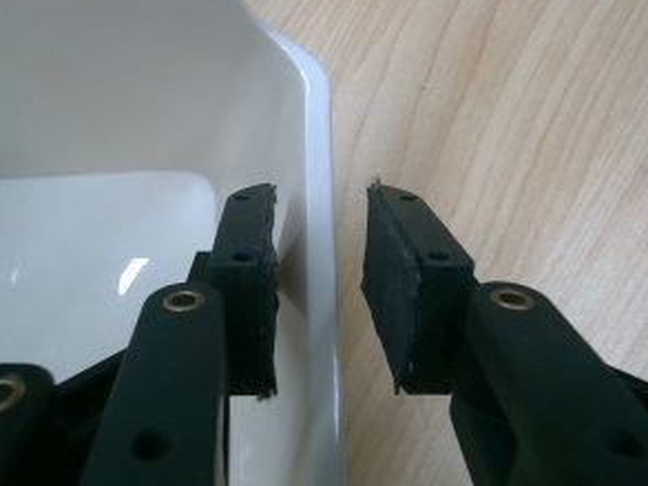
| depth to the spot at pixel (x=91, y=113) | 15 centimeters |
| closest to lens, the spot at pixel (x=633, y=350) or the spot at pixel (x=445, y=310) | the spot at pixel (x=445, y=310) |
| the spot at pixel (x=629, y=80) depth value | 17 centimeters |
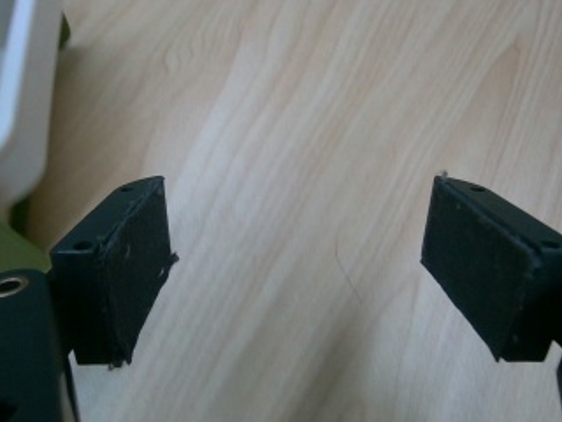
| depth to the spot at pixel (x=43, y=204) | 17 centimeters |
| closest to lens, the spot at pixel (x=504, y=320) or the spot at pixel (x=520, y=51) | the spot at pixel (x=504, y=320) |
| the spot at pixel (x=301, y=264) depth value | 15 centimeters |
